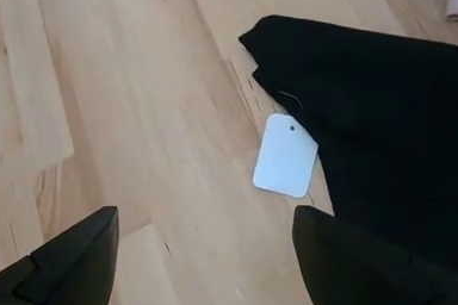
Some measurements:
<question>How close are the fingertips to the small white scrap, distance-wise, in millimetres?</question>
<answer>160</answer>
